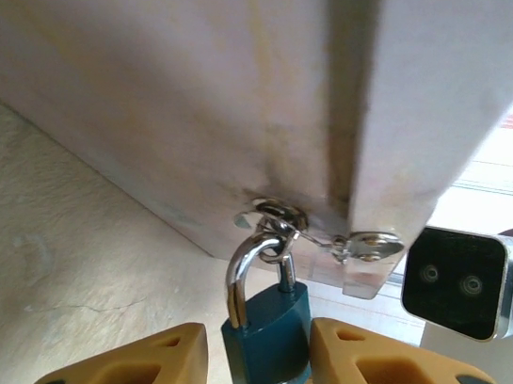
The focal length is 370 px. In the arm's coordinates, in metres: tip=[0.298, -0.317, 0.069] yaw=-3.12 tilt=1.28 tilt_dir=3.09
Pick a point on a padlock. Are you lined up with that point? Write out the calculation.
Padlock: at (265, 330)
Spot straight below the gripper: (255, 335)
Gap right in the picture ≈ -0.003 m
Gap up in the picture ≈ 0.007 m
Picture right, in the arm's axes = (cos(yaw), sin(yaw)) = (cos(-3.12), sin(-3.12)) = (-1.000, -0.022)
Picture up, in the arm's axes = (-sin(yaw), cos(yaw)) = (0.022, -1.000)
Move = gap right * picture right + gap up * picture up = -0.003 * (-1.000, -0.022) + 0.007 * (0.022, -1.000) = (0.003, -0.007) m
Target = tip + move = (0.298, -0.317) + (0.003, -0.007) = (0.301, -0.324) m
Length of the move = sqrt(0.003^2 + (-0.007)^2) = 0.008 m
Lined up (within 0.02 m)? 0.008 < 0.02, so yes
